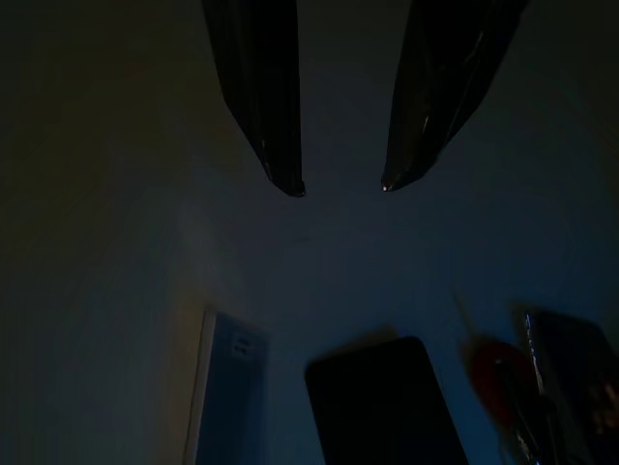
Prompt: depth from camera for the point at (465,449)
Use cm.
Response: The camera is 6.8 cm from the point at (465,449).

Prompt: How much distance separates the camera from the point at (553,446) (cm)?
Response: 6.3 cm or so.

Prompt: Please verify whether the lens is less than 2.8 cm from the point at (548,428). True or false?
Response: false

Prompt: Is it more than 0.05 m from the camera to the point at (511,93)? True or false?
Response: true

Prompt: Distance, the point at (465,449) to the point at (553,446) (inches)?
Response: Straight line: 0.5 in.

